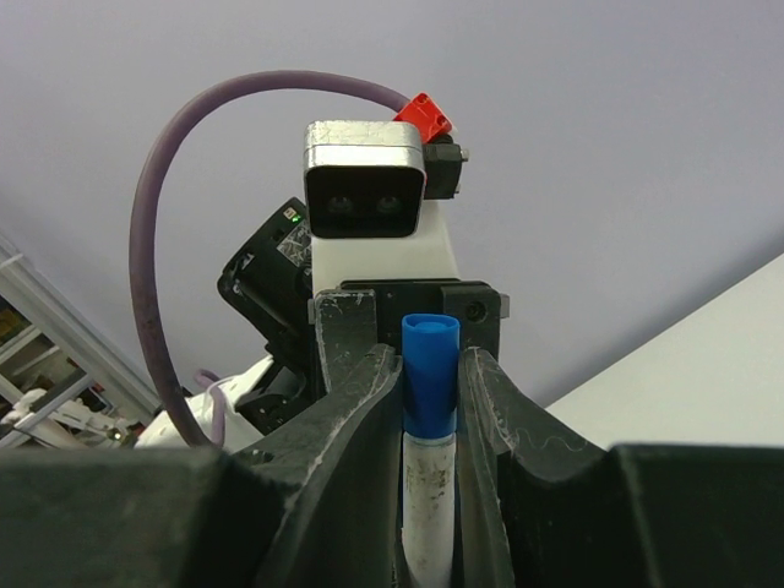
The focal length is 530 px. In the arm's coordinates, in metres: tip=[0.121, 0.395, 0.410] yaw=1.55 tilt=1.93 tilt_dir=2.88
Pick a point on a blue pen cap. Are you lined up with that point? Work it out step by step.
Blue pen cap: pixel (428, 330)
Spot straight below the gripper: (429, 358)
Error right in the picture ≈ 0.007 m
Error up in the picture ≈ -0.008 m (measured parallel to the ground, though from here the point appears above the landing spot)
Picture right, in the arm's axes = (cos(yaw), sin(yaw)) = (cos(1.55), sin(1.55)) = (0.021, 1.000)
Picture up, in the arm's axes = (-sin(yaw), cos(yaw)) = (-1.000, 0.021)
Move = error right × picture right + error up × picture up = 0.007 × (0.021, 1.000) + (-0.008) × (-1.000, 0.021) = (0.008, 0.007) m
Goal = tip + move = (0.121, 0.395) + (0.008, 0.007) = (0.129, 0.402) m
Distance to move = √(0.008² + 0.007²) = 0.011 m
Lined up (within 0.02 m)? 0.011 < 0.02, so yes
